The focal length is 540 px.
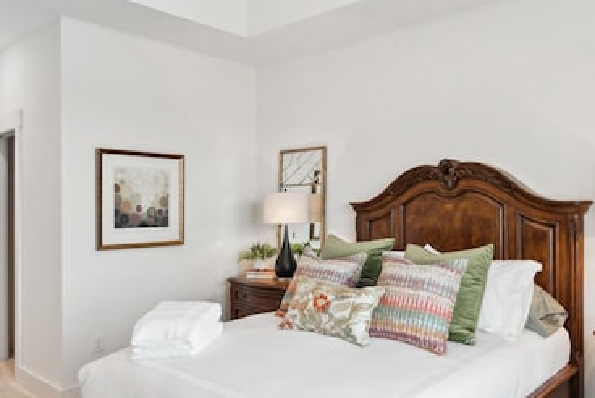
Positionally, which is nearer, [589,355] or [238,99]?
[589,355]

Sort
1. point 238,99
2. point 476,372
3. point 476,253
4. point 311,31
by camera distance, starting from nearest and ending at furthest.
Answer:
point 476,372 < point 476,253 < point 311,31 < point 238,99

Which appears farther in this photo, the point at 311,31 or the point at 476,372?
the point at 311,31

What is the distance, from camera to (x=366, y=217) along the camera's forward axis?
389 cm

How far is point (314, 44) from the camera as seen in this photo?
4.19m

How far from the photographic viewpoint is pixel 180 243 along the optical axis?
437cm

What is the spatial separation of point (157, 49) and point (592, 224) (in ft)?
10.9

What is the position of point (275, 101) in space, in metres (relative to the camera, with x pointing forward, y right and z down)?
(4.75, -0.18, -0.85)

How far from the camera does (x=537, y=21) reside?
10.2ft

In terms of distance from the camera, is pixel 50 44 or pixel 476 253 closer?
pixel 476 253

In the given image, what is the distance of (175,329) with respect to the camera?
2.32 m

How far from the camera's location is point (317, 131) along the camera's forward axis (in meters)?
4.38

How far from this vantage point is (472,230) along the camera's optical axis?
128 inches

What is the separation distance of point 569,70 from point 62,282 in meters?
3.48

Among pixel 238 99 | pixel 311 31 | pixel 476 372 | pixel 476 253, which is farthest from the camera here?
pixel 238 99

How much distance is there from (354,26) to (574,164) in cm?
175

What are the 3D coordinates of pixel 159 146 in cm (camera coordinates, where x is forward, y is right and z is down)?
(426, -105, -40)

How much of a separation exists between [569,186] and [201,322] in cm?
215

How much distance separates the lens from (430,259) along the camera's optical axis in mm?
2873

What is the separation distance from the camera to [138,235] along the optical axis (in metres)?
4.12

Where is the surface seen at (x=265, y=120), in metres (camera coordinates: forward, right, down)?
(4.84, -0.27, -0.69)

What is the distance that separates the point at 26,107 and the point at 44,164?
1.92 feet

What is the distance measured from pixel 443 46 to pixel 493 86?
1.56 feet
